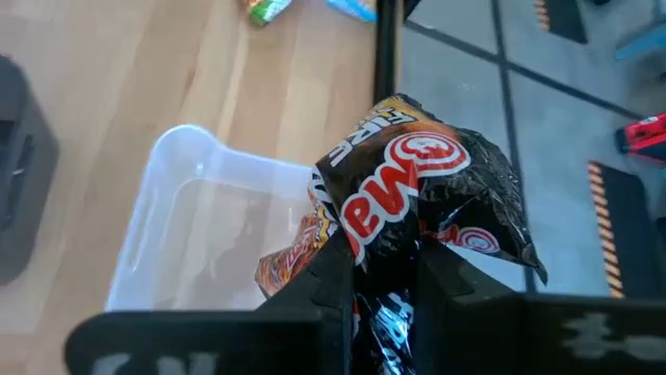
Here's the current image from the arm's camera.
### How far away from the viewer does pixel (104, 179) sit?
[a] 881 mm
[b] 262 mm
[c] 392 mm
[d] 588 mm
b

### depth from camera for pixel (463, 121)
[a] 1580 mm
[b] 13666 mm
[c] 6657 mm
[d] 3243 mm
a

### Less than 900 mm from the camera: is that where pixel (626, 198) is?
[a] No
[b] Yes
a

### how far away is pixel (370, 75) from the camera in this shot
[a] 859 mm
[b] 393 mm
b

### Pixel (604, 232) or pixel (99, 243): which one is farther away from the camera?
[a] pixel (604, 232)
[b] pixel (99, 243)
a

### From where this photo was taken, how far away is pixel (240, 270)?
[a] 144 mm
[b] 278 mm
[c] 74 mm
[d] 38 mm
b

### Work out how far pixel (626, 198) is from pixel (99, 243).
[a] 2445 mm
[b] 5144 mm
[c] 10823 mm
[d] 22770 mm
a

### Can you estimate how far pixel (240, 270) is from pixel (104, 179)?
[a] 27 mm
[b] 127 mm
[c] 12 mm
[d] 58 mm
b

